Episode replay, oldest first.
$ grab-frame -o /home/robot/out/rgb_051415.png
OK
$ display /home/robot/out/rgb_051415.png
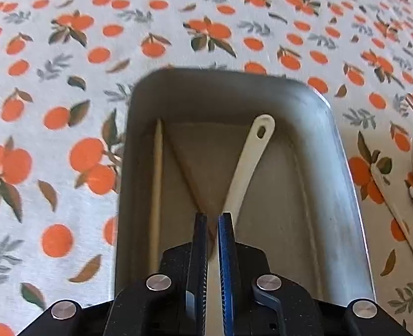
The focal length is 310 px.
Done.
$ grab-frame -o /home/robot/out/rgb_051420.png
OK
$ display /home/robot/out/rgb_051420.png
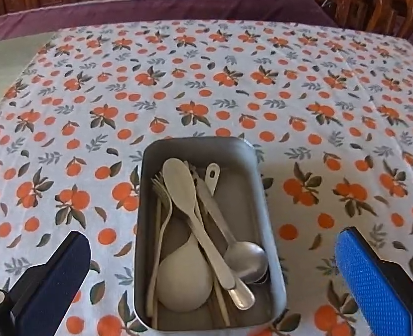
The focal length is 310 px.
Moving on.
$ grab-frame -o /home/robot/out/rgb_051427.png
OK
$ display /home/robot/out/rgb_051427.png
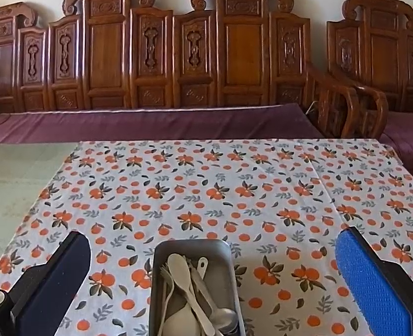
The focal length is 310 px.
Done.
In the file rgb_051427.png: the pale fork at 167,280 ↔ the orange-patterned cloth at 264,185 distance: 345 mm
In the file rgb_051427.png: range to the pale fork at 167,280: 477 mm
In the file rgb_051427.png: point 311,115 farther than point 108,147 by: 469 mm
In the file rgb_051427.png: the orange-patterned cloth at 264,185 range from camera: 719 mm
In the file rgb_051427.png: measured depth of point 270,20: 1387 mm
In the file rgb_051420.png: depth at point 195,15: 985 mm
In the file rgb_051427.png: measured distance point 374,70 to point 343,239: 1690 mm
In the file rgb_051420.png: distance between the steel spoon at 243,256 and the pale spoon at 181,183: 105 mm
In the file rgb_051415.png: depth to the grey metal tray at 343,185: 161 mm
